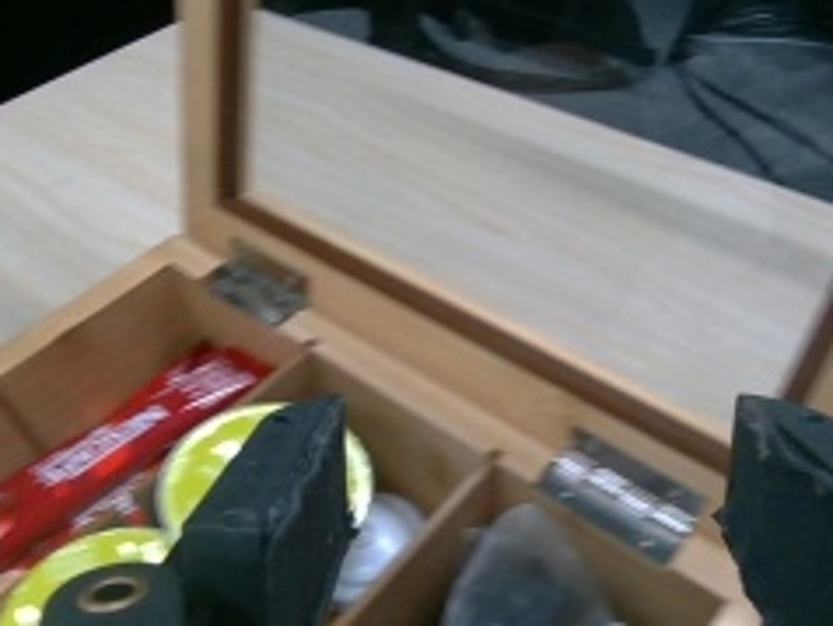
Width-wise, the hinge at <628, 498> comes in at 1.9 centimetres.
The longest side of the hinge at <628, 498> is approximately 3.8 centimetres.
